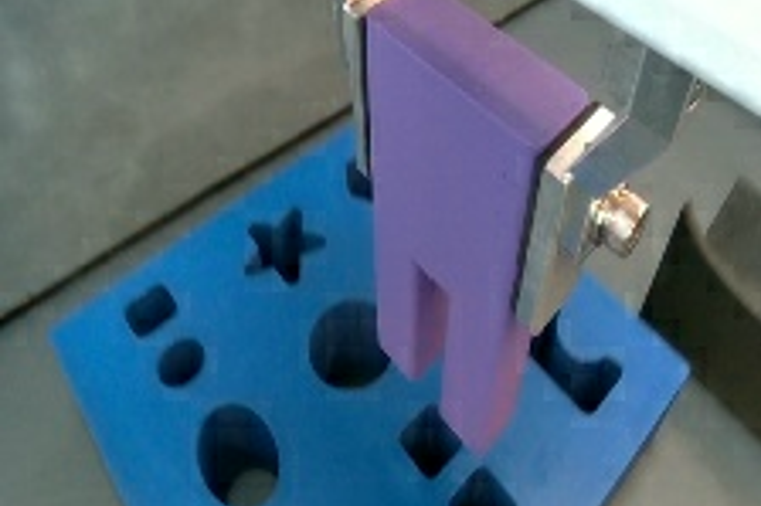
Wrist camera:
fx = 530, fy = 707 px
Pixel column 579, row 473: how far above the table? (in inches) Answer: Its height is 1.9 inches.
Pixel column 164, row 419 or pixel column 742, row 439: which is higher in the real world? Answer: Pixel column 164, row 419 is higher.
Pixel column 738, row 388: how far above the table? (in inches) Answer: Its height is 0.6 inches.
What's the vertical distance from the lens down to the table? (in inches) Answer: The camera is at 10.3 inches.
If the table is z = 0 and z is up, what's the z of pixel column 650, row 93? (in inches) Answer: Its height is 8.2 inches.
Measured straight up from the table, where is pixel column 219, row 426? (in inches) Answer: It's 1.6 inches up.
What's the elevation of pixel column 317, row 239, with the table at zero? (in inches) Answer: Its height is 1.9 inches.
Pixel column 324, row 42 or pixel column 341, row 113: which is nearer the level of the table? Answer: It's pixel column 341, row 113.
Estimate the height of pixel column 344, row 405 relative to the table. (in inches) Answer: It's 1.9 inches up.
